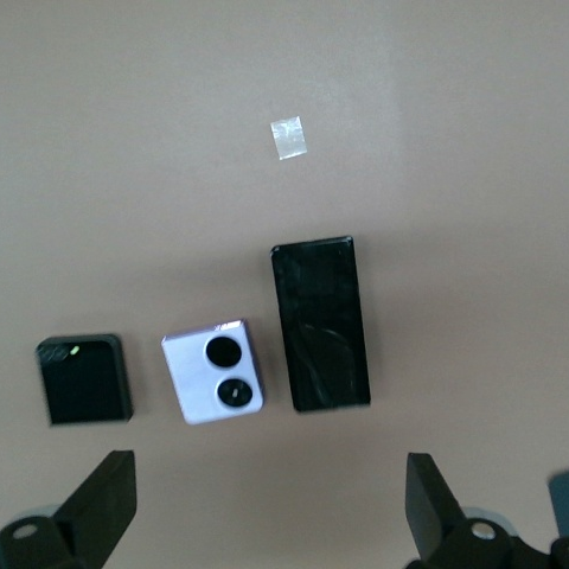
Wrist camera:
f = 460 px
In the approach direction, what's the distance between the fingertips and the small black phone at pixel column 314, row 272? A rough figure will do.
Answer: 24 cm
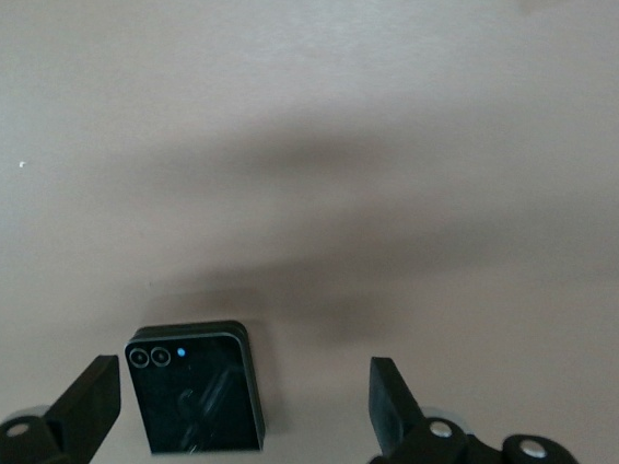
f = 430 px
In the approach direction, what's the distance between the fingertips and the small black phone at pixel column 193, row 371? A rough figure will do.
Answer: 8 cm
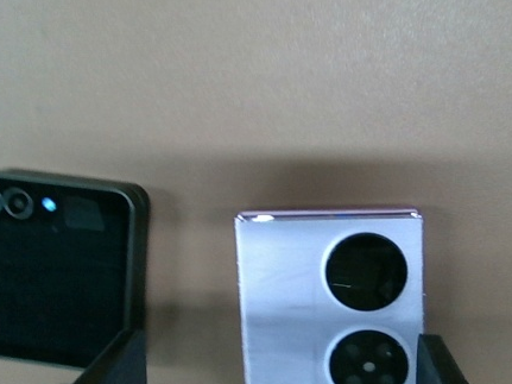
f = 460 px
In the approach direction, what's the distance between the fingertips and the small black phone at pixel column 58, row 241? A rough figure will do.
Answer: 3 cm
